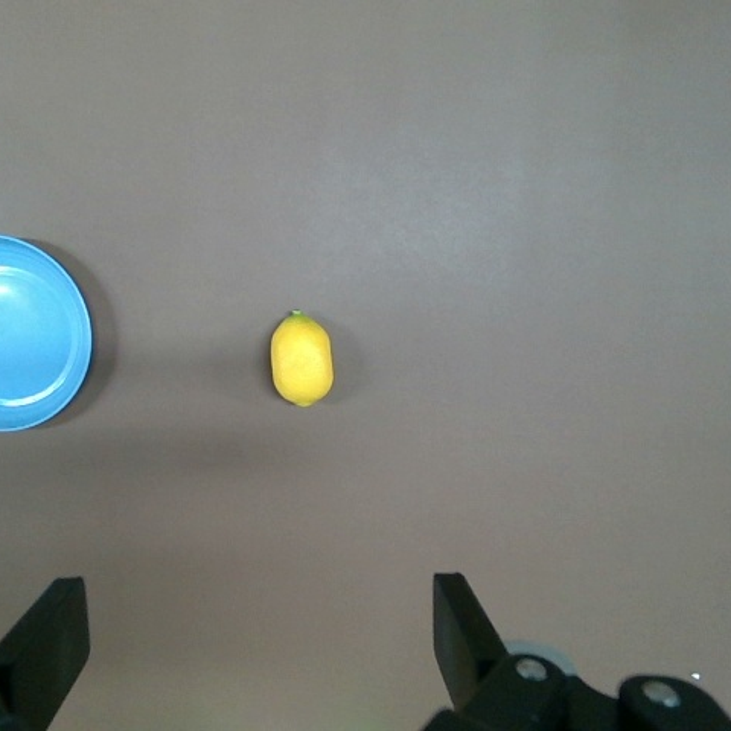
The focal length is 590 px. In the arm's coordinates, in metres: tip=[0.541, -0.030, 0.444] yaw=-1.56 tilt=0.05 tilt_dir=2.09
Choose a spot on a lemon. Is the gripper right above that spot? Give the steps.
Lemon: at (302, 364)
Where the gripper would land: (303, 374)
Offset right in the image ≈ -0.001 m
Offset up in the image ≈ 0.009 m
Image right, in the arm's axes = (cos(yaw), sin(yaw)) = (cos(-1.56), sin(-1.56)) = (0.011, -1.000)
Image up, in the arm's axes = (-sin(yaw), cos(yaw)) = (1.000, 0.011)
Move = offset right × image right + offset up × image up = -0.001 × (0.011, -1.000) + 0.009 × (1.000, 0.011) = (0.009, 0.001) m
New position = tip + move = (0.541, -0.030) + (0.009, 0.001) = (0.550, -0.029) m
Distance to move = √(0.009² + 0.001²) = 0.009 m
Lined up (within 0.02 m)? 0.009 < 0.02, so yes
